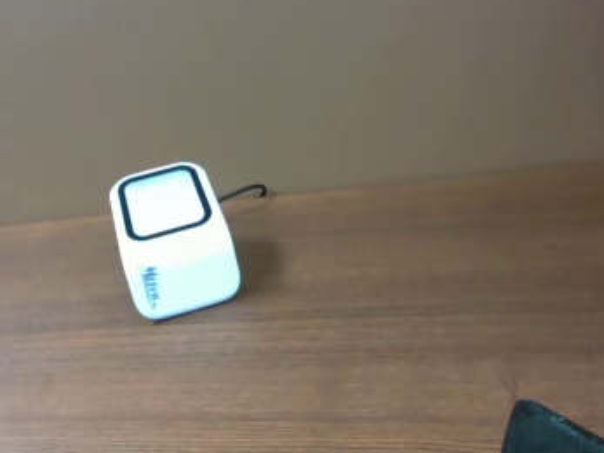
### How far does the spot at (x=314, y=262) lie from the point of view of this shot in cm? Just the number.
50.3

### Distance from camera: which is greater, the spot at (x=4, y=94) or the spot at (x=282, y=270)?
spot at (x=4, y=94)

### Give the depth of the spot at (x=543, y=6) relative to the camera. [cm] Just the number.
52.5

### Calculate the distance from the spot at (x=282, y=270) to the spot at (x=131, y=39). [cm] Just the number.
28.4

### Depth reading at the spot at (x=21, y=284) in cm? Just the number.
54.0

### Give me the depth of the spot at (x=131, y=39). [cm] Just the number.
55.7

